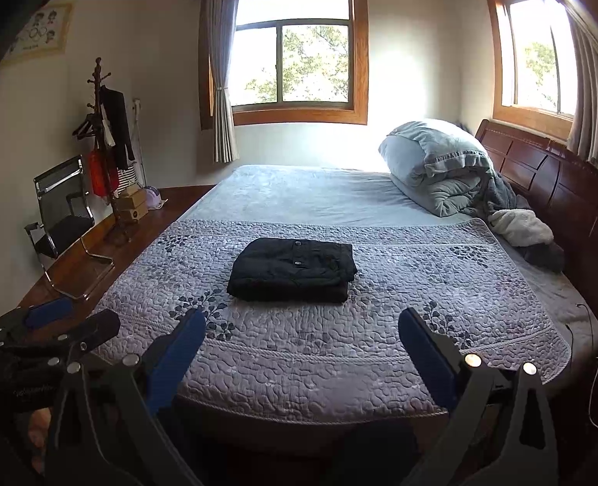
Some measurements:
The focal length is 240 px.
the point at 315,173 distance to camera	1.7 m
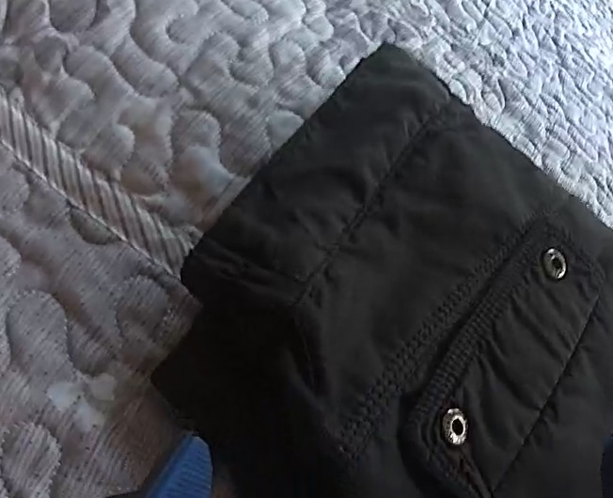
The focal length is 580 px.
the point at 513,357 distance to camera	0.2 m
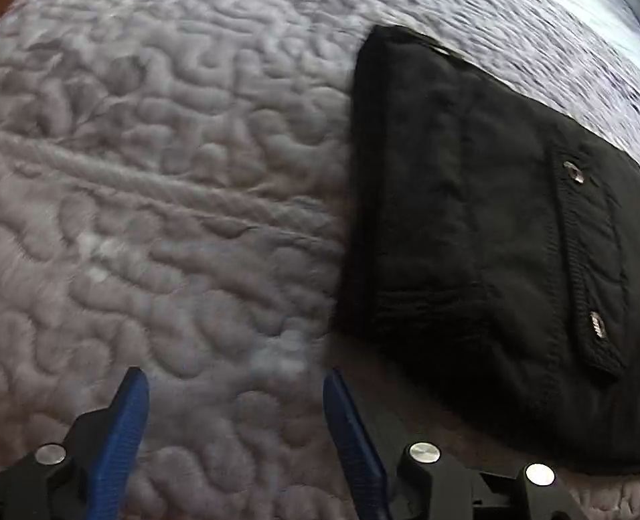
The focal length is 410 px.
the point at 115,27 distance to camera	0.2 m
